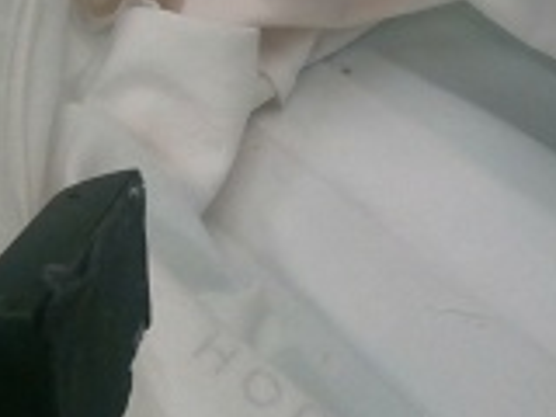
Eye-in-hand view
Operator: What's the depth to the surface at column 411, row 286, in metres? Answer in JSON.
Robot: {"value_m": 0.210}
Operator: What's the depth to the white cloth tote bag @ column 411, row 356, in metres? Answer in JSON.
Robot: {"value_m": 0.199}
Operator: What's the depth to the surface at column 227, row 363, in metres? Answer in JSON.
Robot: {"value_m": 0.157}
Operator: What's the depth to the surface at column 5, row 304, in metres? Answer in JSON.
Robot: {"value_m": 0.071}
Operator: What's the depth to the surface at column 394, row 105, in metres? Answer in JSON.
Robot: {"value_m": 0.247}
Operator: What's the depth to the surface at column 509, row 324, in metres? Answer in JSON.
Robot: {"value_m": 0.199}
